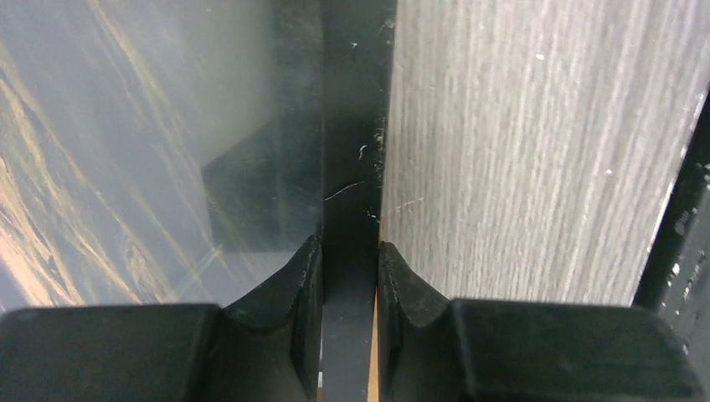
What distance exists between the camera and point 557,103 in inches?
5.19

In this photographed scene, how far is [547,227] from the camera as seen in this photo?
151 millimetres

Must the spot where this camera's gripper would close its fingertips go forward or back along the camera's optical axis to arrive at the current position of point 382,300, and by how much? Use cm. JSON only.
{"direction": "back", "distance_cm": 4.4}

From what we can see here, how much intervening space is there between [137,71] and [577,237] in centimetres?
19.0

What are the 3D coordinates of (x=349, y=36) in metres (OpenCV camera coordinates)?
(-0.001, -0.049, 0.105)

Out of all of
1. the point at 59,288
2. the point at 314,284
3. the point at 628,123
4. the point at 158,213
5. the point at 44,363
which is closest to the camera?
the point at 44,363

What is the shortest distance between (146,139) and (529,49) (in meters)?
0.15

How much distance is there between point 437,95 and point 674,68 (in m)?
0.08

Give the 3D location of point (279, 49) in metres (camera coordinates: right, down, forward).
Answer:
(-0.027, -0.056, 0.131)

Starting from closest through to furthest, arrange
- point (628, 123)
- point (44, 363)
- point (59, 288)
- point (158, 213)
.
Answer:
1. point (44, 363)
2. point (628, 123)
3. point (158, 213)
4. point (59, 288)

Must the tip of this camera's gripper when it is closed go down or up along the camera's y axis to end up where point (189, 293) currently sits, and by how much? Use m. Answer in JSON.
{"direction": "down", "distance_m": 0.027}

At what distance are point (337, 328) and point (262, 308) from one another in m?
0.07

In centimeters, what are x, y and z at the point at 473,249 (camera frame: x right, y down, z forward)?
(5.2, 2.0, 15.8)

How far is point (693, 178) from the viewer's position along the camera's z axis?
0.14m

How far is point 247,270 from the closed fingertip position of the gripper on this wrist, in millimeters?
53

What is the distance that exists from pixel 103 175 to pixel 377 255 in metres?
0.12

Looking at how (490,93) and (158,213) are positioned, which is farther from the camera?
(158,213)

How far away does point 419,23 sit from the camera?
12.5cm

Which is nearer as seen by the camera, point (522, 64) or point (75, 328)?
point (75, 328)

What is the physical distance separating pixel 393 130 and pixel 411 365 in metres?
0.10

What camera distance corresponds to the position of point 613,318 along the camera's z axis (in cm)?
3.3

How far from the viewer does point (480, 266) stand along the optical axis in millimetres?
161

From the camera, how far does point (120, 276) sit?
176mm

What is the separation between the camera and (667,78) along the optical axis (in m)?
0.13

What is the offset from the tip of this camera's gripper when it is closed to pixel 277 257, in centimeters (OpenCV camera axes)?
(-3.3, 0.7, 1.6)

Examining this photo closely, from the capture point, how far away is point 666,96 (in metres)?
0.13
